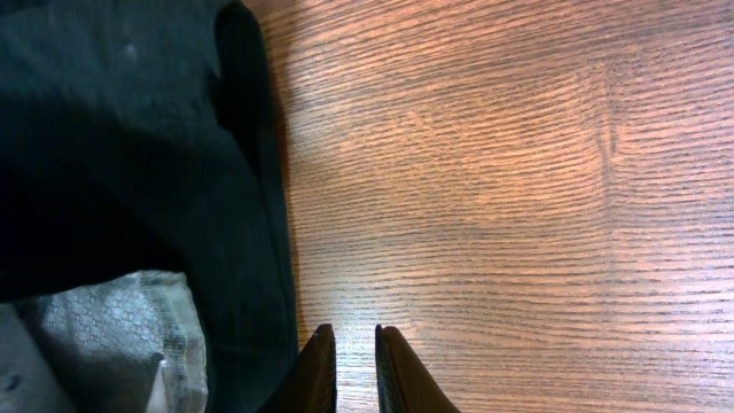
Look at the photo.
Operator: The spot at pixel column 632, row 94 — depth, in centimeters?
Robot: about 11.5 centimeters
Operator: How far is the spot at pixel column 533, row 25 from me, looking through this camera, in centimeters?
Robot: about 11.8 centimeters
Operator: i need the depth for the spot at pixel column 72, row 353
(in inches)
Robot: about 9.0 inches
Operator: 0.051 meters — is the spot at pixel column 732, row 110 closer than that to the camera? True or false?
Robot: false
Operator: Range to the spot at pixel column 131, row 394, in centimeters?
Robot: about 22.4 centimeters
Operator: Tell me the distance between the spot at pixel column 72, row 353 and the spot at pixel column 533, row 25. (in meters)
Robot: about 0.299 meters
